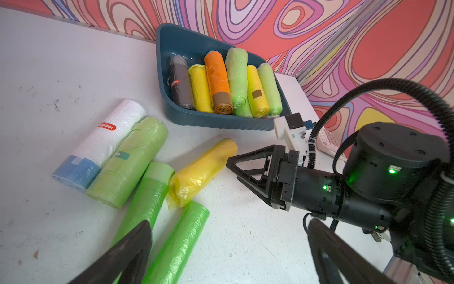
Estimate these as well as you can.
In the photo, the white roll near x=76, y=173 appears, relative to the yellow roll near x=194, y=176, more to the left.
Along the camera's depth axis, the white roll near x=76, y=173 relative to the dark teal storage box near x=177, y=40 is closer.
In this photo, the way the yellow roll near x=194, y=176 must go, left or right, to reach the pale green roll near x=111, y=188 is left.
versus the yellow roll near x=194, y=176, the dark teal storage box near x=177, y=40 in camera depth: farther
